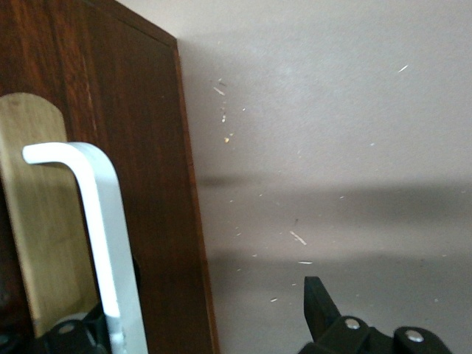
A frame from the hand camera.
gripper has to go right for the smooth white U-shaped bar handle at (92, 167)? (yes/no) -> no
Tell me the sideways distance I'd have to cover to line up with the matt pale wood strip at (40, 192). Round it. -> From here, 0.07 m to the left.
